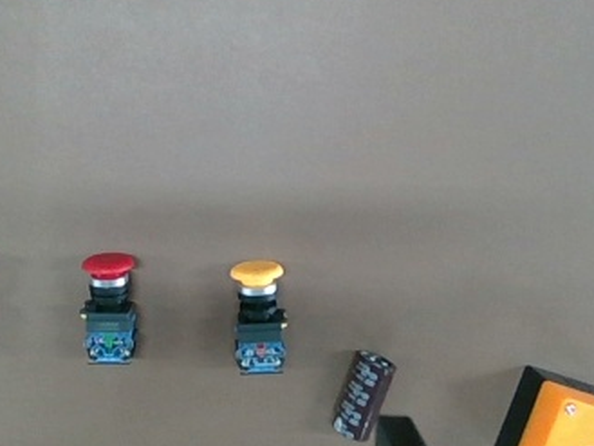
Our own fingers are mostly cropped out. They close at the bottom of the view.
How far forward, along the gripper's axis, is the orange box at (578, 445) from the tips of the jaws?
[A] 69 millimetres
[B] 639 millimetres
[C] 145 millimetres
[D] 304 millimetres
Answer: D
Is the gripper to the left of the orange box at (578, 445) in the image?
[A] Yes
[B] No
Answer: A
